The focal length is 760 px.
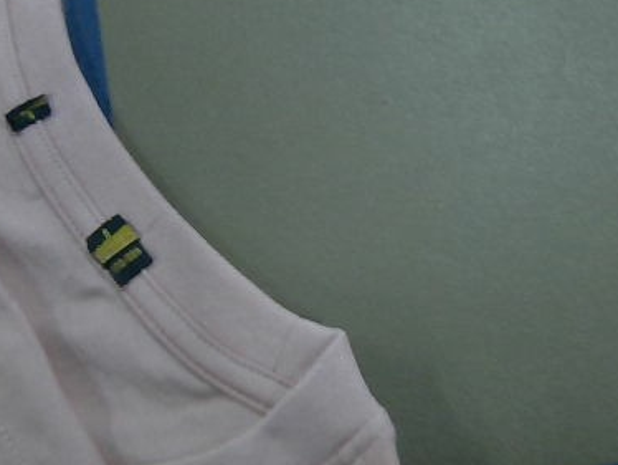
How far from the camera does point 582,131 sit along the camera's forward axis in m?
0.20

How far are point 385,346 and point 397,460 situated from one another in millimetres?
29

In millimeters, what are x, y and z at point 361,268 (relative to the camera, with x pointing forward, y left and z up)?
(194, -13, -9)

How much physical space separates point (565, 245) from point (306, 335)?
0.07 metres

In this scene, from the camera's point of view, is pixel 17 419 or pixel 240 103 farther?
pixel 240 103

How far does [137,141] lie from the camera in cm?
21.3

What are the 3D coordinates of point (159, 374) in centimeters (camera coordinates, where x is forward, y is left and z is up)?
(18.7, 3.6, -3.5)

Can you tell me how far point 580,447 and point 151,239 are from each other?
0.12m

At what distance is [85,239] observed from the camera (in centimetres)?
20.0

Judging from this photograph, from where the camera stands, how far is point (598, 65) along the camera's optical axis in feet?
0.67

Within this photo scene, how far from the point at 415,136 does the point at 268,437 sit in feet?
0.28

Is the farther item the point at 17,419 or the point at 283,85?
the point at 283,85

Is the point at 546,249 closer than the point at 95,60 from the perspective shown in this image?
Yes

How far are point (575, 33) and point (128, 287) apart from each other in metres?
0.14

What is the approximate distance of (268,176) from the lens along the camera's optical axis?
20.5 cm

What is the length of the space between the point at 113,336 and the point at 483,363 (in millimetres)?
91

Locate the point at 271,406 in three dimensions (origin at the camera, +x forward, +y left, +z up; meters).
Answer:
(0.180, 0.009, -0.041)

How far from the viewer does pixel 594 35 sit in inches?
8.16

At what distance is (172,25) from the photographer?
22.4 cm

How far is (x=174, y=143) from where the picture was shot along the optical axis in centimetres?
21.1

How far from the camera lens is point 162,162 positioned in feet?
0.69
